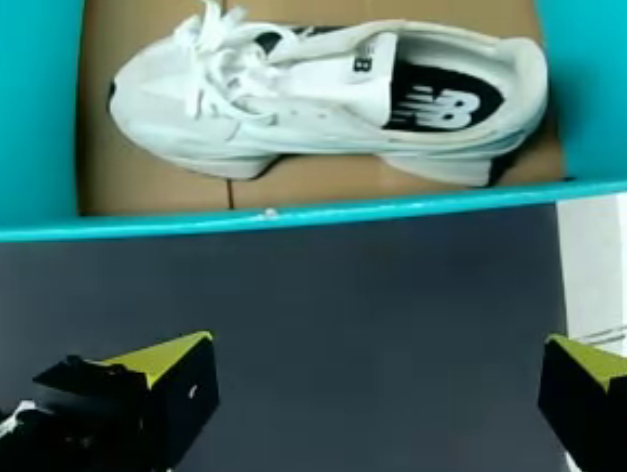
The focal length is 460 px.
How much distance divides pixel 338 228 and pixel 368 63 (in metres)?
0.140

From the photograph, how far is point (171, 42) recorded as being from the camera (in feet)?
0.875

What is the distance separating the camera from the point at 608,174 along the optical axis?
0.238m

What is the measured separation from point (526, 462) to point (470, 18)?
0.373 m

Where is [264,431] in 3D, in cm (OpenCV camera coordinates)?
(-4.4, 16.1, 35.2)

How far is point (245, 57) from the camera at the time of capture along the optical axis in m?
0.246

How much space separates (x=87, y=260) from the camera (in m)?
0.362

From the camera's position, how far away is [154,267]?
0.355m

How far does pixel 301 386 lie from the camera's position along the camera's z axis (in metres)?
0.346

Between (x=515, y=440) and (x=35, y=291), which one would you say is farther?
(x=35, y=291)

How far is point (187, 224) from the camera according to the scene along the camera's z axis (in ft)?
0.609

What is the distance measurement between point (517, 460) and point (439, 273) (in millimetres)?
184

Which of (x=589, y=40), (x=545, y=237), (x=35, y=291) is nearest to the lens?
(x=589, y=40)

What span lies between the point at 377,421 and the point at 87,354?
25.5 cm

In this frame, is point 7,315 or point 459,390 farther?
point 7,315

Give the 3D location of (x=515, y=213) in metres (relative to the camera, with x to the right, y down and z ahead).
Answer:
(0.150, -0.015, 0.318)

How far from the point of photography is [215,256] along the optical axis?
0.348 metres

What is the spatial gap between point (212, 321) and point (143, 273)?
0.225ft

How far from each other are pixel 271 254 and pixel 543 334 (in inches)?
8.66

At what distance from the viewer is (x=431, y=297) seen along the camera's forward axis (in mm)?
330

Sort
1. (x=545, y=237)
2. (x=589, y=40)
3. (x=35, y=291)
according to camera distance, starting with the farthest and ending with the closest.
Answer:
(x=35, y=291) > (x=545, y=237) > (x=589, y=40)

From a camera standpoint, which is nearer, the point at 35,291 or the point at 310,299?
the point at 310,299

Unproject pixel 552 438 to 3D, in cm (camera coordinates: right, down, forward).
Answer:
(19.5, 18.1, 32.6)
